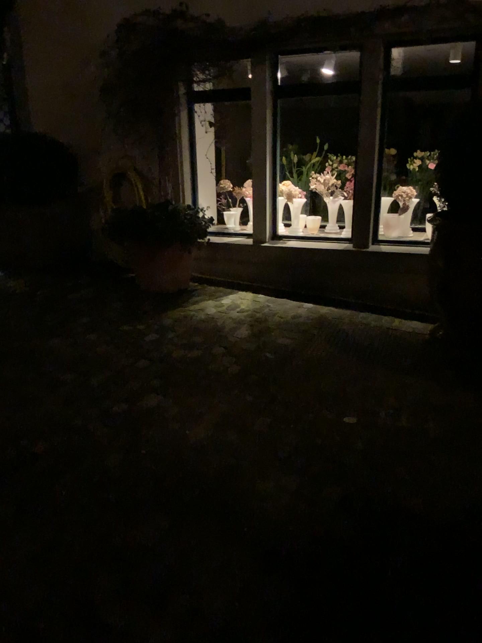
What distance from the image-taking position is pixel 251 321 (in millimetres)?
3656

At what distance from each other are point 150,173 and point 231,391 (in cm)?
252

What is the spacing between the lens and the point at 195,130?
397 cm

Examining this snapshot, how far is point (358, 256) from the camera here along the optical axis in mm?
4055

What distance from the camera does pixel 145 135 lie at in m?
4.27

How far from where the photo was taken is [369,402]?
2666 mm

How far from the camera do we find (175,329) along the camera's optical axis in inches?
137

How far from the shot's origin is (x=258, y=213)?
14.2 ft

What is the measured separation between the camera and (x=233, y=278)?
443 cm

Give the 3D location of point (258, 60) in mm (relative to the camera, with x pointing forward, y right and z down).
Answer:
(3912, 136, -1863)

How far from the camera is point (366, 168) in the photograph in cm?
388

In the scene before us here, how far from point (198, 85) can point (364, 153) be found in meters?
1.30

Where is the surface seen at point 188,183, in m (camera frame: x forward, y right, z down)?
(4.48, -0.43, -1.10)

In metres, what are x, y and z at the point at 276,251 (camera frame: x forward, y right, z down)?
(4.30, 0.29, -0.51)
